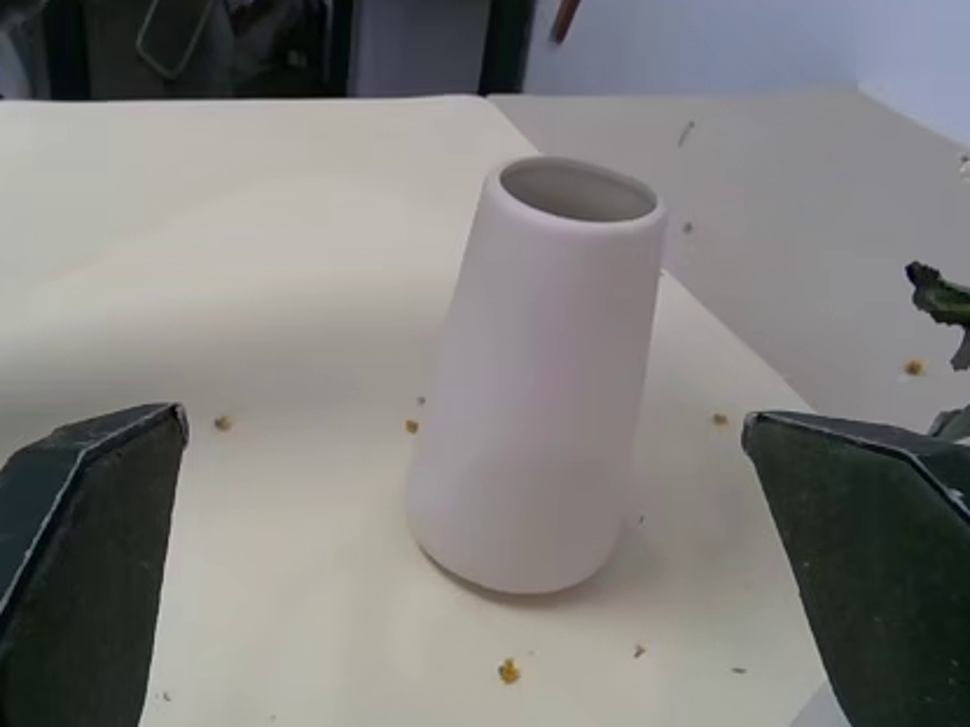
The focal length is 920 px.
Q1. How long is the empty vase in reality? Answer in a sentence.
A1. Along its longest axis, the empty vase measures 14.7 cm.

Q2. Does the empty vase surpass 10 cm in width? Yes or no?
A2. no

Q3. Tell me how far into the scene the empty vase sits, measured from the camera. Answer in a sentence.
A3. The distance between the camera and the empty vase comes out to 28.2 cm.

